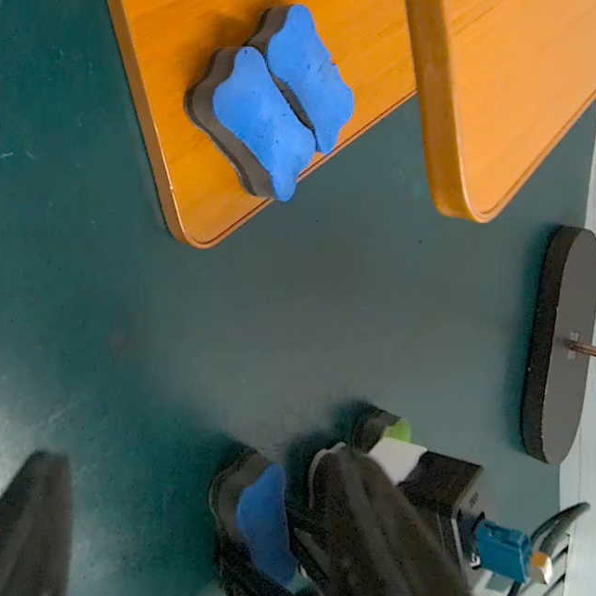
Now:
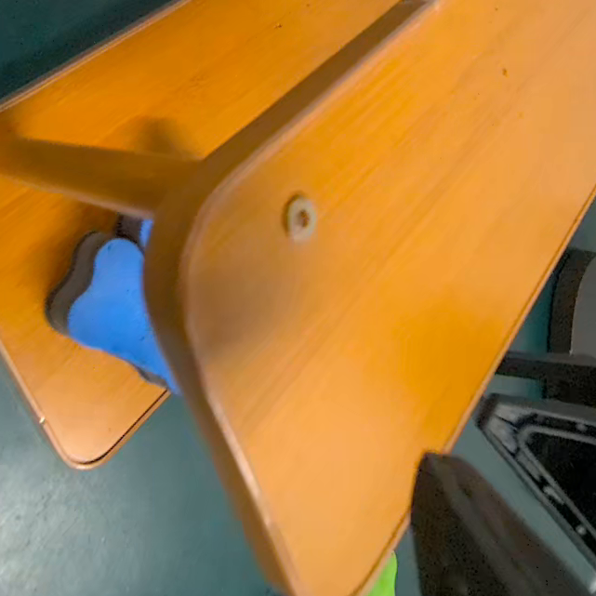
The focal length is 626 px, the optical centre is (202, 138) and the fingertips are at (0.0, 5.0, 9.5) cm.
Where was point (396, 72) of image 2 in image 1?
out of view
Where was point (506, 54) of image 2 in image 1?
out of view
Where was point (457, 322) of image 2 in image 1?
[554, 65]
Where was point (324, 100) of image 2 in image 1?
out of view
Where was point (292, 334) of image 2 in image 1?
out of view
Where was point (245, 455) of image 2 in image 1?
[453, 43]
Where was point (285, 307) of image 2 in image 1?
out of view
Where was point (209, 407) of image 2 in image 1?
out of view
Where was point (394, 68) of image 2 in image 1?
out of view
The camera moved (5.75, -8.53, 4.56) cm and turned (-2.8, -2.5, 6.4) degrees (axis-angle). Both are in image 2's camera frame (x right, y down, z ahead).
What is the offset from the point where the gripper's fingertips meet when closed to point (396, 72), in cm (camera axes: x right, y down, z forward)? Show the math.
Same point in image 1: out of view, so can't triangulate
Estimated depth ≈ 12.7 cm
Right of the camera = (x - centre x) * depth / focal length = (396 - 202) * 12.7 / 626 = 3.9 cm
Down from the camera = (y - centre y) * depth / focal length = (72 - 138) * 12.7 / 626 = -1.3 cm
From the fingertips = (right, down, depth) - fingertips = (3.9, -1.3, 12.7) - (0.0, 5.0, 9.5) = (3.9, -6.3, 3.2) cm
Between the fingers? no
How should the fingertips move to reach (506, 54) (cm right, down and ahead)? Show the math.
Same point in image 1: out of view, so can't triangulate
Estimated depth ≈ 15.9 cm
Right of the camera = (x - centre x) * depth / focal length = (506 - 202) * 15.9 / 626 = 7.7 cm
Down from the camera = (y - centre y) * depth / focal length = (54 - 138) * 15.9 / 626 = -2.1 cm
From the fingertips = (right, down, depth) - fingertips = (7.7, -2.1, 15.9) - (0.0, 5.0, 9.5) = (7.7, -7.1, 6.4) cm
Between the fingers? no
